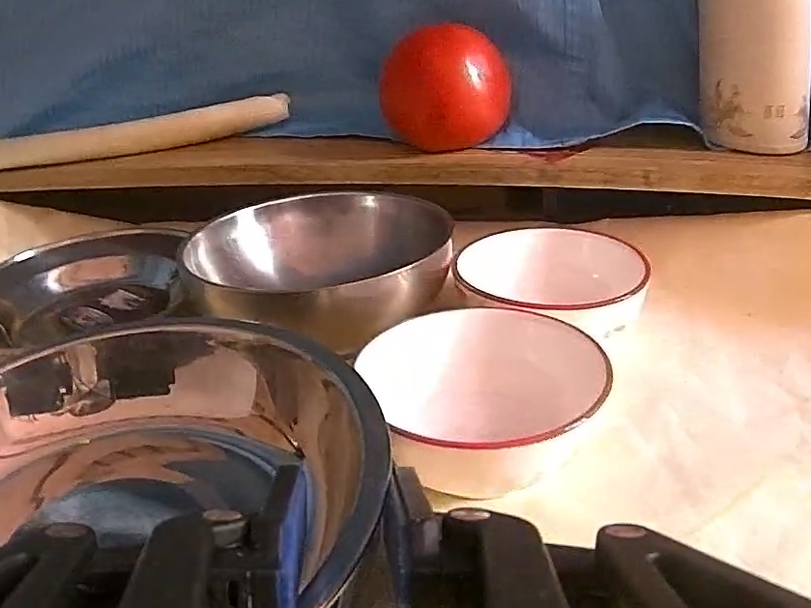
Which way does the pale rolling pin need to move, left or right, to be horizontally centred in the photo?
a) right b) left
a
Can you confirm whether the tomato at (445, 87) is wider than 160 mm?
a) No b) Yes
a
Toward which side of the frame must the tomato at (445, 87) be moved to get to the pale rolling pin? Pick left or right.
a) left b) right
a
quick one: does the pale rolling pin move right or left to get to the white flask?
a) left b) right
b
